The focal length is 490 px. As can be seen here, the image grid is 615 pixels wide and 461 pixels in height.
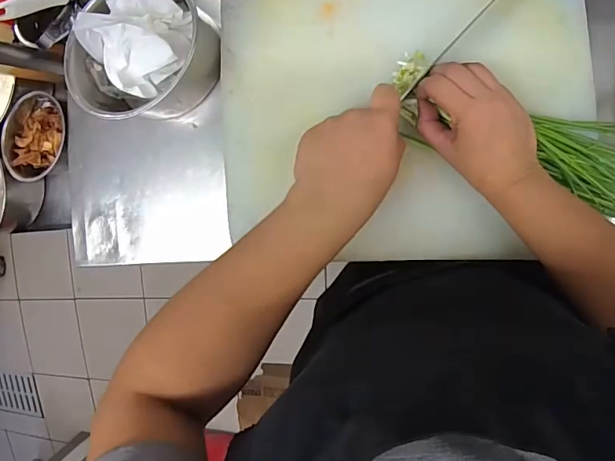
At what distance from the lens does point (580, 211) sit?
1.187 ft

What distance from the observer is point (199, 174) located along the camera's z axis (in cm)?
54.4

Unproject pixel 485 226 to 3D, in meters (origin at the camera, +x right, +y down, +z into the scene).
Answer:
(0.177, -0.008, 0.464)

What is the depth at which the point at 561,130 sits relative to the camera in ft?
1.405

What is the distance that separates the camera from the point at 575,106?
1.432 ft

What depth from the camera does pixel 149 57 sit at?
48.2cm

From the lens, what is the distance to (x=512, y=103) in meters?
0.396

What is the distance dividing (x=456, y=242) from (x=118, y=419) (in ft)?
1.153

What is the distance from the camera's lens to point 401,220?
19.23 inches

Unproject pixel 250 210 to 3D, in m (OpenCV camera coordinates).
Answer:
(-0.060, -0.021, 0.511)

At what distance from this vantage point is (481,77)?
1.297 ft

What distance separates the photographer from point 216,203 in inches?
21.28

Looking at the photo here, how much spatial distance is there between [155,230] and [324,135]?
0.857 feet

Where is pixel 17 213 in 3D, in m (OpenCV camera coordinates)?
(-0.440, -0.046, 0.640)
